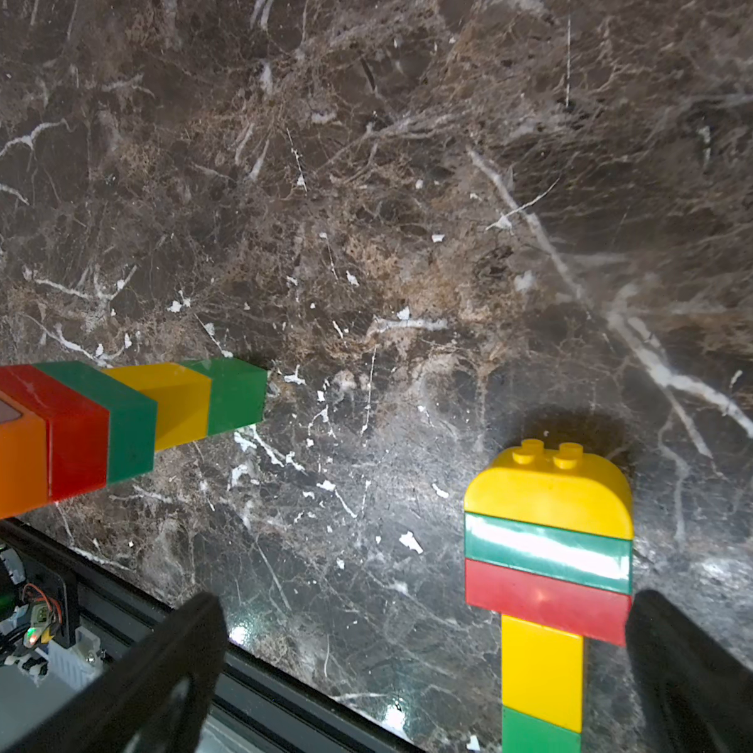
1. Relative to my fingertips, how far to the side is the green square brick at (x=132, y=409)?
Left by 12.5 cm.
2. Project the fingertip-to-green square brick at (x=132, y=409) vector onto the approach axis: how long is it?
8.9 cm.
